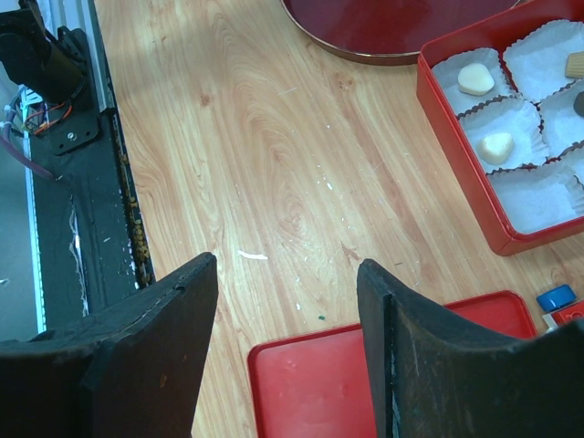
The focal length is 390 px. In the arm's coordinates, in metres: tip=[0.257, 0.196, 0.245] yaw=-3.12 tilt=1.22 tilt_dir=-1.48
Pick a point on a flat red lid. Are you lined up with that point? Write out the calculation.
Flat red lid: at (320, 383)
Going straight down, the gripper lands at: (345, 317)
Error right in the image ≈ -0.024 m
Error up in the image ≈ -0.057 m
Image right, in the arm's axes = (cos(yaw), sin(yaw)) = (cos(-3.12), sin(-3.12)) = (-1.000, -0.022)
Image up, in the arm's axes = (-sin(yaw), cos(yaw)) = (0.022, -1.000)
Move = error right * image right + error up * image up = -0.024 * (-1.000, -0.022) + (-0.057) * (0.022, -1.000) = (0.023, 0.058) m
New position = tip + move = (0.257, 0.196) + (0.023, 0.058) = (0.280, 0.254) m
Length of the move = sqrt(0.023^2 + 0.058^2) = 0.062 m
Lined up (within 0.02 m)? 0.062 >= 0.02, so no
